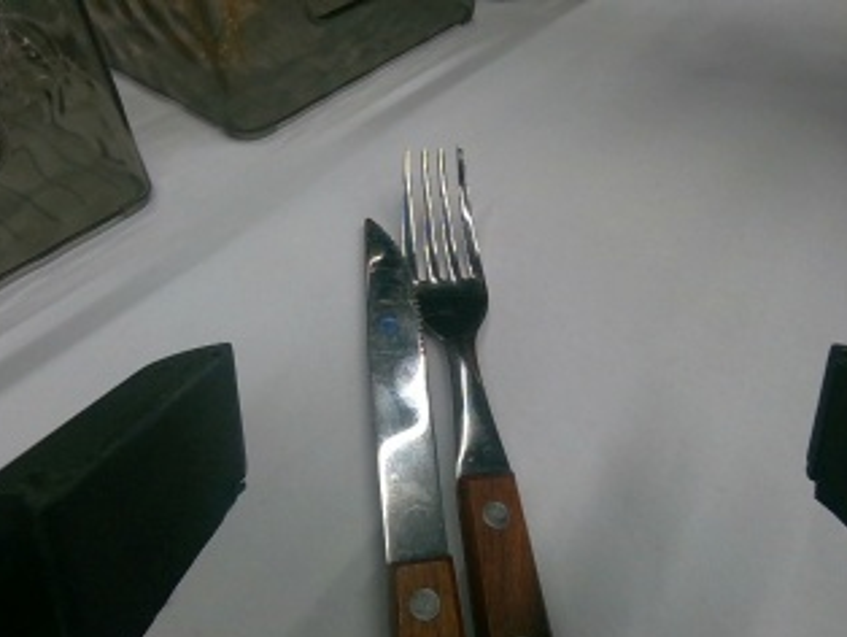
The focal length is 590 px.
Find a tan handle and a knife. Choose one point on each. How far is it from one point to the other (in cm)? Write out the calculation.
Tan handle: pixel (508, 614), depth ≈ 11.3 cm
Knife: pixel (422, 576), depth ≈ 11.6 cm
Difference across the image ≈ 1.8 cm
Depth difference = 11.6 − 11.3 = 0.3 cm
Straight-line distance = √(difference across the image² + depth difference²) = √(1.8² + 0.3²) = 1.8 cm
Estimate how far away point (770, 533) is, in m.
0.140
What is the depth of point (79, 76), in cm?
14.8
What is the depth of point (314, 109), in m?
0.228
